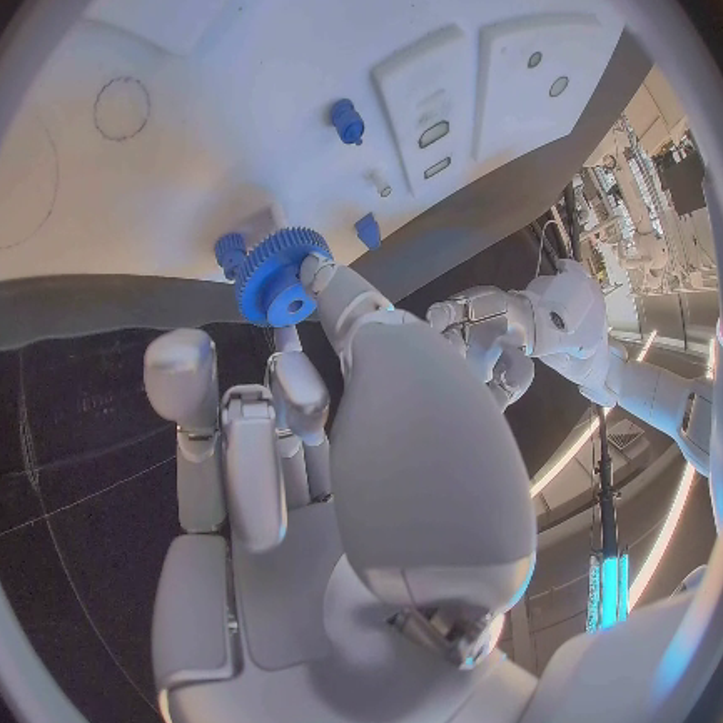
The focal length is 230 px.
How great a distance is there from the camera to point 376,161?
138 millimetres

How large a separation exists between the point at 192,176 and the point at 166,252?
0.172ft

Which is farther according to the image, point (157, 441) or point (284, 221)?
point (157, 441)

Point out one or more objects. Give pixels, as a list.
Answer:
- gear (281, 276)
- board (206, 69)

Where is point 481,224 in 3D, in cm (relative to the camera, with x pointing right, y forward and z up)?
(22.2, 35.4, 20.0)

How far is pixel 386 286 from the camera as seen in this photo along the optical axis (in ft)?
1.483

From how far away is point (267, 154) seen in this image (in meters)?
0.096

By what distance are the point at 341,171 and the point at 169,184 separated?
4.17 inches

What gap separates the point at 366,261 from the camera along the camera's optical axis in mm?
298

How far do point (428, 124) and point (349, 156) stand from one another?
5.4 cm

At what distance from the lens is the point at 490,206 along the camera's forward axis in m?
0.293

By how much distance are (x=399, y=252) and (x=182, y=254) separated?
28.1 cm

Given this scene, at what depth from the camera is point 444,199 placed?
0.226 m

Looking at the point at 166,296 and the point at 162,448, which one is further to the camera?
the point at 162,448

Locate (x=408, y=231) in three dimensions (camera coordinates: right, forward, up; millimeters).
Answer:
(60, 268, 133)

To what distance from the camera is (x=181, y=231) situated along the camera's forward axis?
10.1 centimetres

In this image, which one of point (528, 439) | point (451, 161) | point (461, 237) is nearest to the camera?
point (451, 161)

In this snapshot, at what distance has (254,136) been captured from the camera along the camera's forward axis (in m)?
0.082
